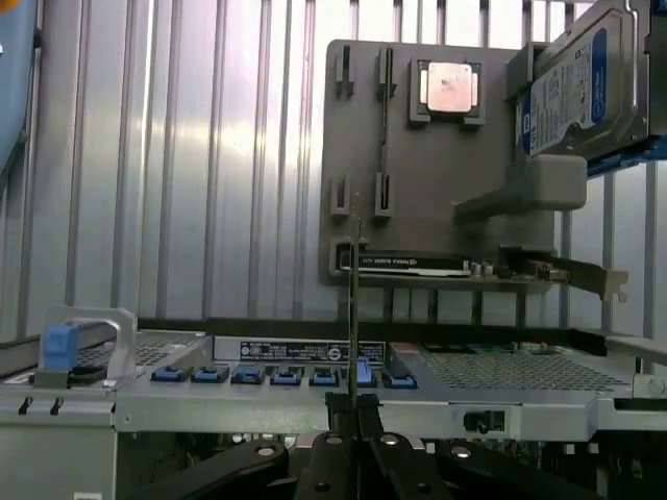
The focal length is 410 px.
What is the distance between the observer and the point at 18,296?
0.344 meters

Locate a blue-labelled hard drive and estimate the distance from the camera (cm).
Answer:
(579, 90), 26.8 cm

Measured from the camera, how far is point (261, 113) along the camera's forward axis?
363 mm

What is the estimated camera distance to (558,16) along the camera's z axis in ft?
1.232

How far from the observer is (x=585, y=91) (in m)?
0.263

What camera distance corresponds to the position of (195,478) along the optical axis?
0.283 feet

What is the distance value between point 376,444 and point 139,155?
337 millimetres

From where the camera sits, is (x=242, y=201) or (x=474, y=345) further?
(x=242, y=201)

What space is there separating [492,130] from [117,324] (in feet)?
1.080

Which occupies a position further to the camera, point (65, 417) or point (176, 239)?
point (176, 239)

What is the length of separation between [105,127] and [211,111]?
0.303 ft

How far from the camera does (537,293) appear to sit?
366mm

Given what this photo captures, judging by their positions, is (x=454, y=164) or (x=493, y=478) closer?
(x=493, y=478)

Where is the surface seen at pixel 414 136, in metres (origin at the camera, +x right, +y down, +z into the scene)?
(0.071, -0.103, 0.359)

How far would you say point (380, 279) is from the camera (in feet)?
0.937

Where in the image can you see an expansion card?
(459, 269)

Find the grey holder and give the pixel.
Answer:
[417, 207]

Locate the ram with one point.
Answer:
(355, 292)

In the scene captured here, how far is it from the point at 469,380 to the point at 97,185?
0.334m

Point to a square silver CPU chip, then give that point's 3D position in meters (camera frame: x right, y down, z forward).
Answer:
(448, 85), at (0.099, -0.144, 0.348)

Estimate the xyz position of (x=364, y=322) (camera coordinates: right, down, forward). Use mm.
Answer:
(27, 58, 355)

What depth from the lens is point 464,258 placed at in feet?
0.954
